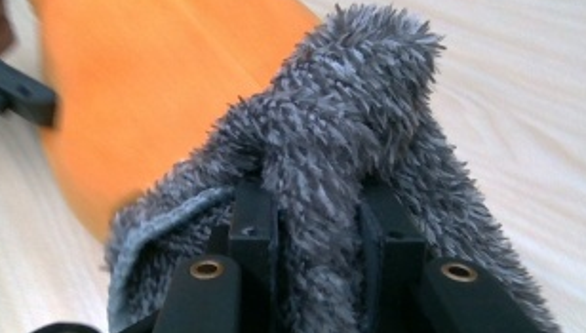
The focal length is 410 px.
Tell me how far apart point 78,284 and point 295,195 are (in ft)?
0.484

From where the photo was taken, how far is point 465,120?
20.7 centimetres

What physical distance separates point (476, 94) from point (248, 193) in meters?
0.174

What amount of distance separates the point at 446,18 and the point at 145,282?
0.244 m

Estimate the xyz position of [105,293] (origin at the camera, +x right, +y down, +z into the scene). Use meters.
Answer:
(-0.082, 0.056, 0.174)

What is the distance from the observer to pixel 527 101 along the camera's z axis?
8.23 inches

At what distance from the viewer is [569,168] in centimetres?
18.2

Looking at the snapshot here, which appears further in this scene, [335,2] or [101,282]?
[335,2]

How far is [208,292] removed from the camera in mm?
61

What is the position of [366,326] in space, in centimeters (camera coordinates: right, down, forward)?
(1.3, 2.9, 7.5)

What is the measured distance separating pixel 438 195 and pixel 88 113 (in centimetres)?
11.9

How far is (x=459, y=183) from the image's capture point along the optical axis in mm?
97

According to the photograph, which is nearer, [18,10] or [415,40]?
[415,40]

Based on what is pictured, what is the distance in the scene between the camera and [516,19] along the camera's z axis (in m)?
0.251

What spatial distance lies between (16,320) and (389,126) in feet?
0.596

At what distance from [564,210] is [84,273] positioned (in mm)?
206

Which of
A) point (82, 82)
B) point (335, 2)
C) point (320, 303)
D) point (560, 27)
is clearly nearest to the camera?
point (320, 303)

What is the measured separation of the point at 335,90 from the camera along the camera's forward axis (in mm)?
82

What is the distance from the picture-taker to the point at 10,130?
10.19 inches

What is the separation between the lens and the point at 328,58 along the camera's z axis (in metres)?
0.085

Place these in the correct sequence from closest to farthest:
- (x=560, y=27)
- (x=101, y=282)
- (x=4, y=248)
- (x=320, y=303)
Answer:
(x=320, y=303) → (x=101, y=282) → (x=4, y=248) → (x=560, y=27)

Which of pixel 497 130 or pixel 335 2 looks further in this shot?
pixel 335 2

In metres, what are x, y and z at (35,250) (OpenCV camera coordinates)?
(-0.128, 0.041, 0.195)
